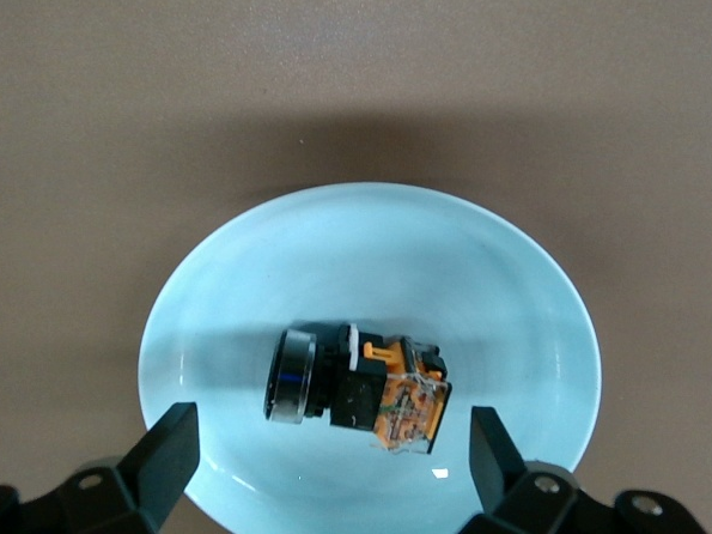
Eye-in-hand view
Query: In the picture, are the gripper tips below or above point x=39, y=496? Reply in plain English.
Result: The gripper tips appear above point x=39, y=496 in the picture.
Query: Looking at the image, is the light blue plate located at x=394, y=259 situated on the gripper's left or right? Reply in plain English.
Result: From the hand's current position, the light blue plate located at x=394, y=259 is to the right.
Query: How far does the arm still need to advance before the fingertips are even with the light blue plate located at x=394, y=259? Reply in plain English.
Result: Only counting the approach direction, the light blue plate located at x=394, y=259 is forward of the fingertip plane by 2.6 cm.
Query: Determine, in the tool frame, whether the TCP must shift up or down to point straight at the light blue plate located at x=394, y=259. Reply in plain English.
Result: To aim directly at the light blue plate located at x=394, y=259, the end effector must shift, in its own frame, up.
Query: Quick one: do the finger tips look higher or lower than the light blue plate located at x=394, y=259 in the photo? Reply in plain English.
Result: In the photo, the finger tips appear lower than the light blue plate located at x=394, y=259.
